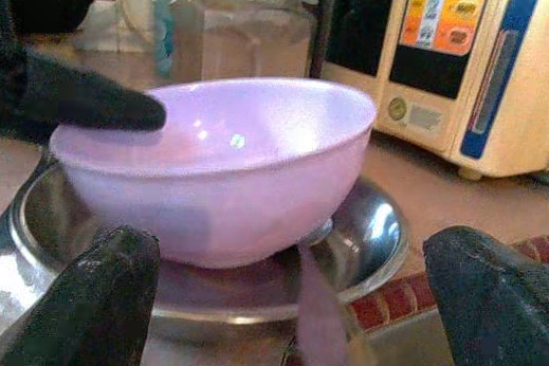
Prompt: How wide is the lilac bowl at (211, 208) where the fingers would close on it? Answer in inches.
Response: 4.4 in

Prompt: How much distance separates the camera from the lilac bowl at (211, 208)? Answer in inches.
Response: 5.7 in

